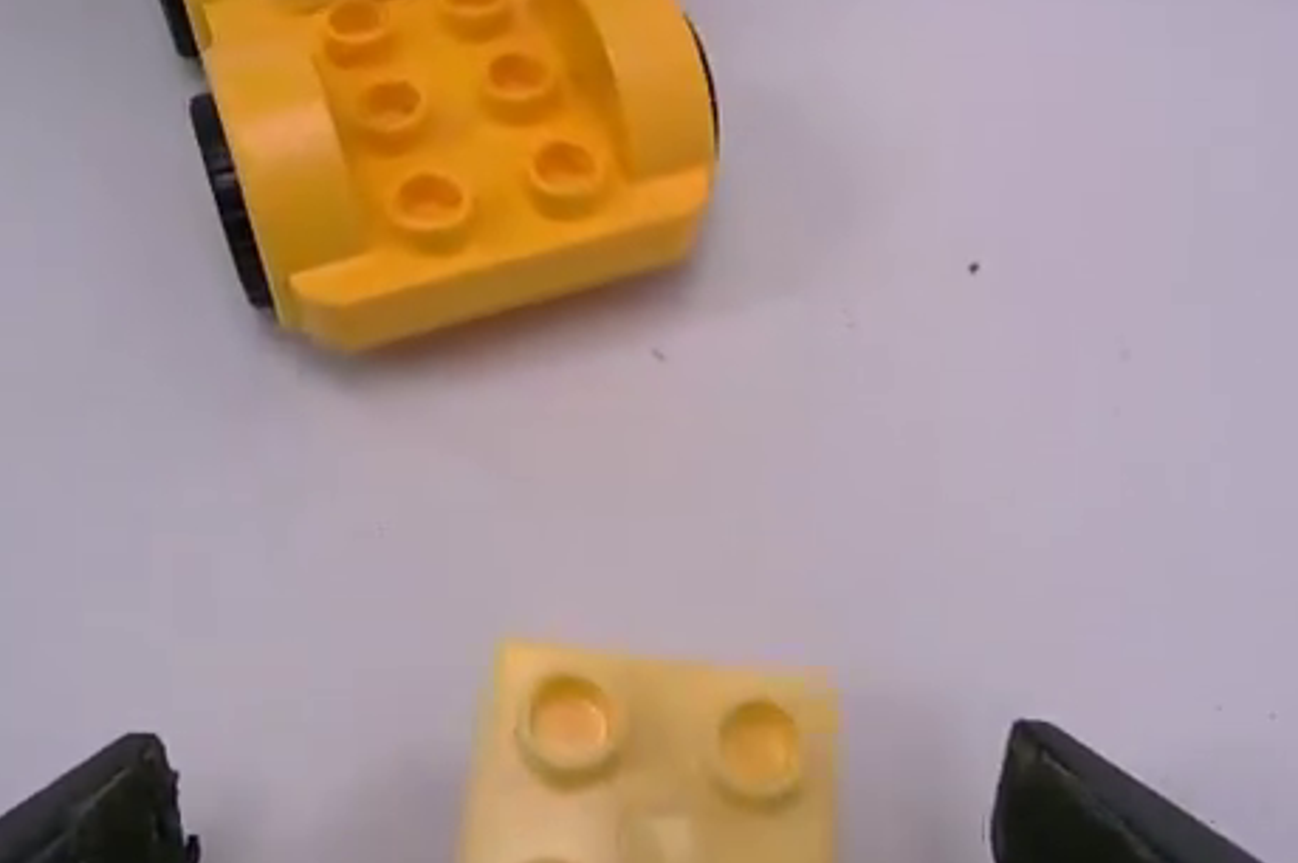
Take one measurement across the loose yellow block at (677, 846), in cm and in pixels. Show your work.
Physical span ≈ 3.1 cm
Edge pixels: (457, 844), (835, 848)
Apparent span = √((835 - 457)² + (848 - 844)²) = 378 px
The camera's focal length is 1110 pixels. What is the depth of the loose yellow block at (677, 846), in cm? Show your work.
Distance = focal length × physical span / apparent span = 1110 × 3.1 / 378 = 9.1 cm
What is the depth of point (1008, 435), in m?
0.139
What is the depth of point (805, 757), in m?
0.095
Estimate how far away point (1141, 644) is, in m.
0.125
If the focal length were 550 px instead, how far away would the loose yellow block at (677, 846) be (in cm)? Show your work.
Distance = focal length × physical span / apparent span = 550 × 3.1 / 378 = 4.5 cm
